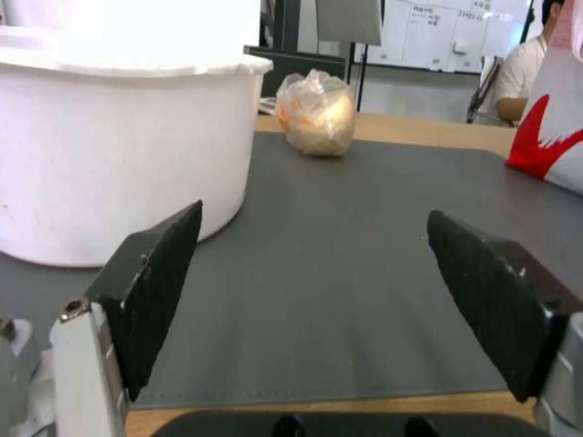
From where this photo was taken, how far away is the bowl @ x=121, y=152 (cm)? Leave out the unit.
13.6
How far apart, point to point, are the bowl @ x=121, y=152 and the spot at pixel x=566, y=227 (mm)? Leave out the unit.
376
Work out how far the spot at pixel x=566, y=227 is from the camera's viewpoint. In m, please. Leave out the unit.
0.282
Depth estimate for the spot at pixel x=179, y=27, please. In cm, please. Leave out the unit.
67.8
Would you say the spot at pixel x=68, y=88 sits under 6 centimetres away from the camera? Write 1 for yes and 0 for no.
0
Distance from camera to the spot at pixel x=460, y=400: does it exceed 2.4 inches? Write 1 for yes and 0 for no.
1
